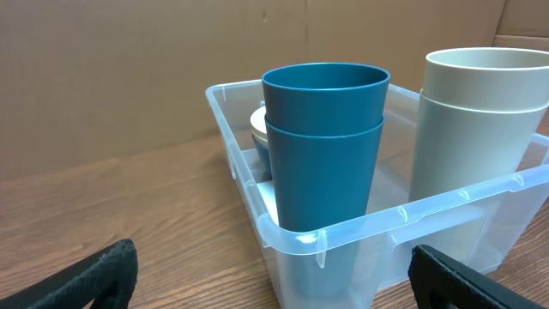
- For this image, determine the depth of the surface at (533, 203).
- Roughly 0.232 m
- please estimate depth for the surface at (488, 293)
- Roughly 0.063 m
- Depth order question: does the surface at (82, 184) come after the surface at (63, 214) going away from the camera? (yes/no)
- Yes
